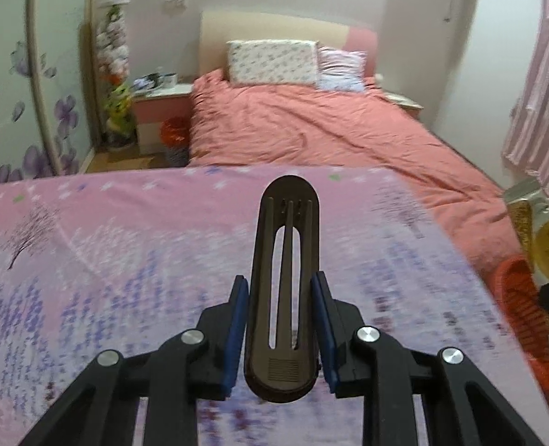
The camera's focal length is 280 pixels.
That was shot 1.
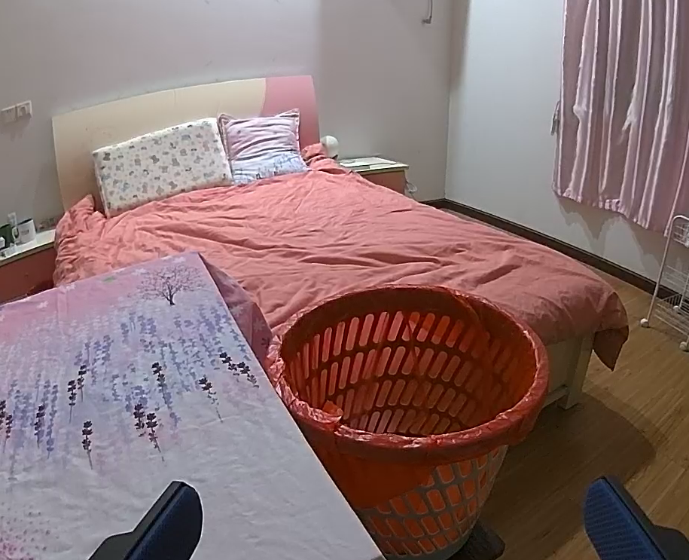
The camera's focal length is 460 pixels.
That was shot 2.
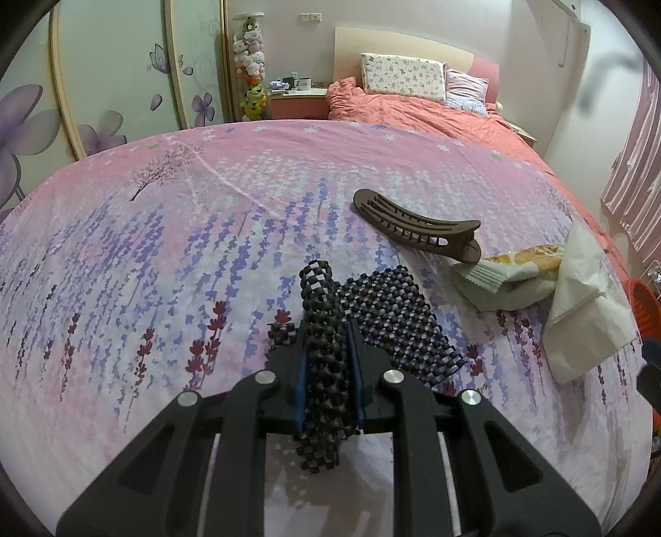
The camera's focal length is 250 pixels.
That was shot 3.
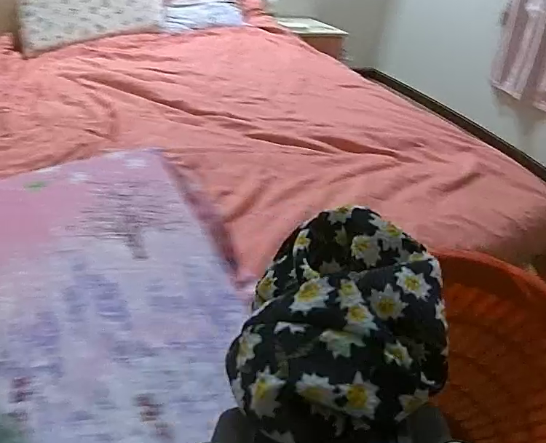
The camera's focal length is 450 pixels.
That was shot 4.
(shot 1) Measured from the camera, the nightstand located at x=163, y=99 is 5.5 feet away.
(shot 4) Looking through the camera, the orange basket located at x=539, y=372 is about 1.2 feet away.
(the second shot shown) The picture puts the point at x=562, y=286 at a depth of 3.7 feet.
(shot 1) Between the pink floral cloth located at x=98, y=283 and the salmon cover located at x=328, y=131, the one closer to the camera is the pink floral cloth.
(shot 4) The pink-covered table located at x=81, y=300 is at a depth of 1.0 feet.
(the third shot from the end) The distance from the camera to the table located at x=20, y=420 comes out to 1.1 feet.
